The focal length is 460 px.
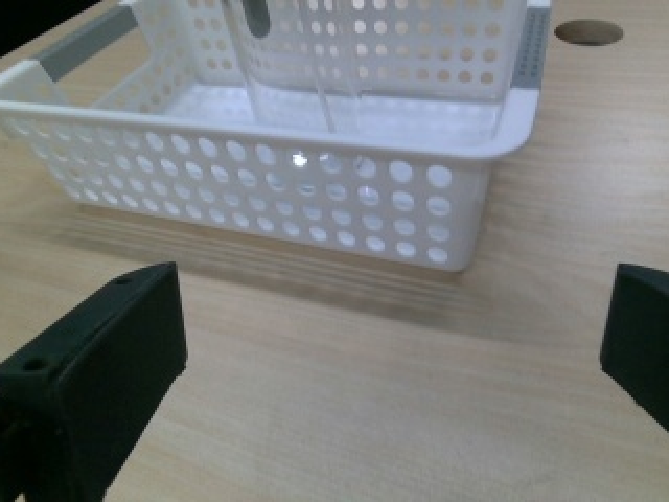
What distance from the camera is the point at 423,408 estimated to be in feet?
0.549

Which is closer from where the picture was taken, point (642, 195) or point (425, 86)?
point (642, 195)

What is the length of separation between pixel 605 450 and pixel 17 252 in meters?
0.300

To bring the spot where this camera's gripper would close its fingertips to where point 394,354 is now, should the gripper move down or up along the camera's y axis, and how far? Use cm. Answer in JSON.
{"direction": "down", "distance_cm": 3.4}

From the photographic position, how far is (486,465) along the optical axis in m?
0.151

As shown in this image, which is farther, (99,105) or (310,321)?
(99,105)

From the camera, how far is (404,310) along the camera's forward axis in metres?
0.199

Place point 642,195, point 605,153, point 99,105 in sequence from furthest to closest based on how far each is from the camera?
point 99,105 > point 605,153 > point 642,195

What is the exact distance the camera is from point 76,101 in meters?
0.392

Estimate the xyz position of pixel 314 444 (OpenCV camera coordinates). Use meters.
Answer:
(-0.007, 0.070, 0.163)

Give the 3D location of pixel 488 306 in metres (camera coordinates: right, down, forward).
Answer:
(0.067, 0.024, 0.194)

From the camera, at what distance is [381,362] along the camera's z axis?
0.183 meters

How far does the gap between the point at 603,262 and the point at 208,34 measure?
12.09 inches

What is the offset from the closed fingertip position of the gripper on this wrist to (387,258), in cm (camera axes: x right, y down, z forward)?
(1.2, -0.5, 9.8)

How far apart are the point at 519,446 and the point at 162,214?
20.5 centimetres

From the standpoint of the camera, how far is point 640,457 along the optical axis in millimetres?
146

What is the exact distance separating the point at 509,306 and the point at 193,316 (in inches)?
5.58

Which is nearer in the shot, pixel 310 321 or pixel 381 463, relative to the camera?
pixel 381 463

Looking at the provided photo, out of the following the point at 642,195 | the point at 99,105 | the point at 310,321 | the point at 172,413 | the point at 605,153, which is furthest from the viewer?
the point at 99,105

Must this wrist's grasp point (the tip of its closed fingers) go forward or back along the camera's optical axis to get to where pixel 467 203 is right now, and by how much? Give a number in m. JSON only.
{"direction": "forward", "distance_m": 0.056}

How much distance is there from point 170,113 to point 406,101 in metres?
0.174

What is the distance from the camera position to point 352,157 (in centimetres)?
16.7

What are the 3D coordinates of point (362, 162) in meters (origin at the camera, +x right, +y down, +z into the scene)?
(0.011, -0.034, 0.174)

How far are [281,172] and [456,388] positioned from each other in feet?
0.362

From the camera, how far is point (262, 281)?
0.725 feet

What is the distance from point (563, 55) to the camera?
13.25 inches

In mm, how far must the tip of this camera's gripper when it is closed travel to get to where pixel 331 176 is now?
78
